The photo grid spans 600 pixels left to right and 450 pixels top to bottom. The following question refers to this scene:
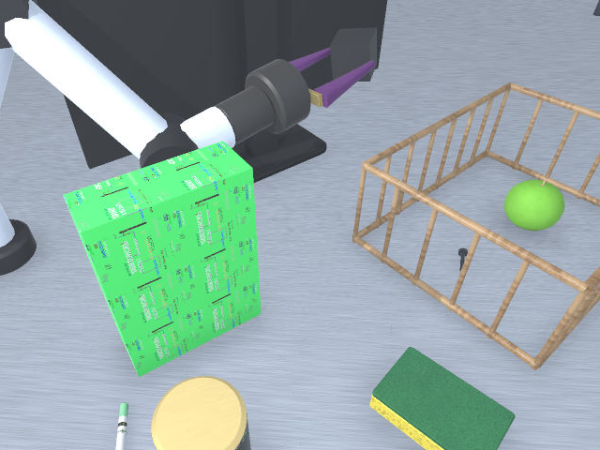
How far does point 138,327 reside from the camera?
17.42 inches

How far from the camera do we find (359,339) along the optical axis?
53.5cm

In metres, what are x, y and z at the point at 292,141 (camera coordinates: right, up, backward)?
(-0.016, 0.155, -0.841)

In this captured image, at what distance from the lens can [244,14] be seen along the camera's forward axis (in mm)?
640

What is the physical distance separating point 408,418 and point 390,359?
0.086 meters

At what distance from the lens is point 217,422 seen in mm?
344

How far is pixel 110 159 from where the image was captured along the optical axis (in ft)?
2.152

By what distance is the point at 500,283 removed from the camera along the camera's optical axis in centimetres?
60.6

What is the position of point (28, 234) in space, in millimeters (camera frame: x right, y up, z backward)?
(-378, -14, -607)

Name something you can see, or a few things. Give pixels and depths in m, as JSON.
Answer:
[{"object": "box", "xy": [173, 250], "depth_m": 0.413}, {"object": "sponge", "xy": [439, 407], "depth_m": 0.447}, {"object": "block", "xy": [353, 51], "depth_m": 0.572}]

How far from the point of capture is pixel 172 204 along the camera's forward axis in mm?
383

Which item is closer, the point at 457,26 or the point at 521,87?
the point at 521,87

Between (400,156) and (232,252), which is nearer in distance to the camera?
(232,252)

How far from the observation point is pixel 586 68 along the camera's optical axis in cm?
111.3

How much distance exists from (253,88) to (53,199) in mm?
417

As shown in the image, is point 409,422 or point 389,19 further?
point 389,19

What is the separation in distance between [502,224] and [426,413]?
0.356 m

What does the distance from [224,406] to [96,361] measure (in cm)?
22.6
